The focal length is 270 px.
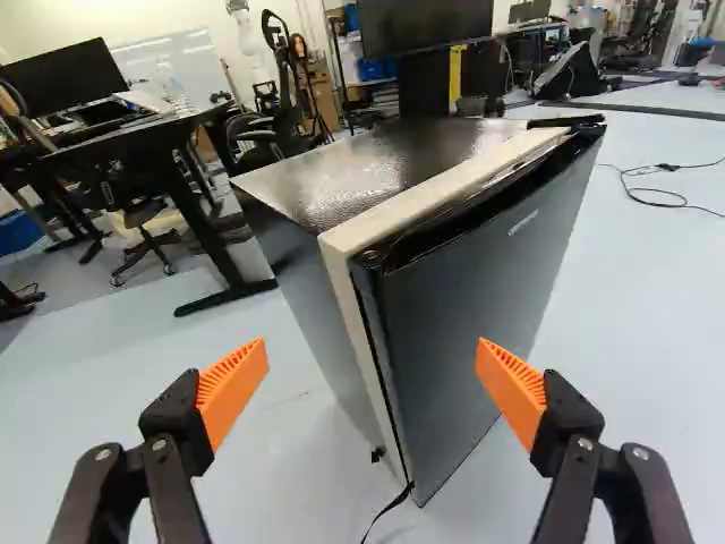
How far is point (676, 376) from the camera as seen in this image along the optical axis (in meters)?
0.844

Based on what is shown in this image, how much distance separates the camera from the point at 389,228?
0.825 ft

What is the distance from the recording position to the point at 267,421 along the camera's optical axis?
945mm

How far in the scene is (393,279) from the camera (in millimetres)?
233

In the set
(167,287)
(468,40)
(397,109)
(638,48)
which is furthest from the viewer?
(638,48)

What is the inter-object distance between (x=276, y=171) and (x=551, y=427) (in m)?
0.481

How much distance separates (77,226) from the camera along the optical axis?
109.62 inches

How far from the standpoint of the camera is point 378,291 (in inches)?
9.14

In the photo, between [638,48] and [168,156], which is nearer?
[168,156]

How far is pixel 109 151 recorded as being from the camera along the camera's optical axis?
74.7cm

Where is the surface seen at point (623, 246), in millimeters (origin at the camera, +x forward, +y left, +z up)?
(1370, -1285, 196)

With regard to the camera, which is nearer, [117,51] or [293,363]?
[293,363]

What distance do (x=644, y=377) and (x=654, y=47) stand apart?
27.975ft

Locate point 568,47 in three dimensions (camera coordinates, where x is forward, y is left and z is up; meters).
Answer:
(4.069, -3.026, 3.704)

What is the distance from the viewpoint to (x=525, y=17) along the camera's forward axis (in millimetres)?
4924

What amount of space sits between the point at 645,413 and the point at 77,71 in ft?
9.768

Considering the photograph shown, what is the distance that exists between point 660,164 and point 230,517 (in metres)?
3.291
